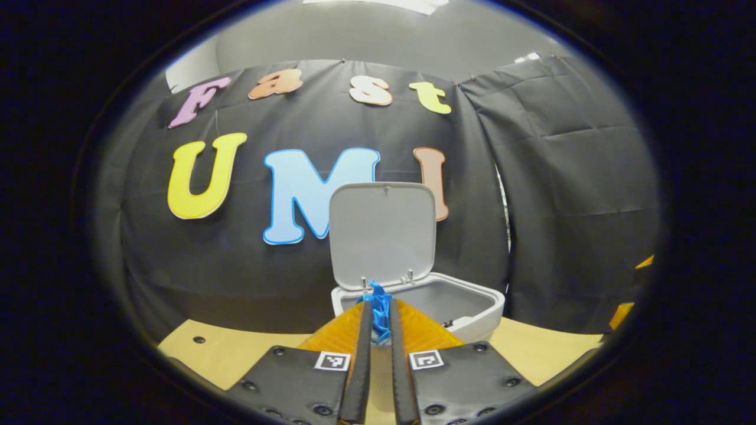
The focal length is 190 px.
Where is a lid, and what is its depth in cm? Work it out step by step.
Position in the image: (366, 242)
Edge pixels: (330, 238), (435, 232)
Size in the image = √((435 - 330)² + (238 - 232)²) = 105 px
True size ≈ 20.5 cm
Depth = focal length · true size / size in the image = 190 · 20.5 / 105 = 37.1 cm
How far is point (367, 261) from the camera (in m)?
0.338
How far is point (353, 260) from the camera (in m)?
0.333
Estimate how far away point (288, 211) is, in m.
0.520
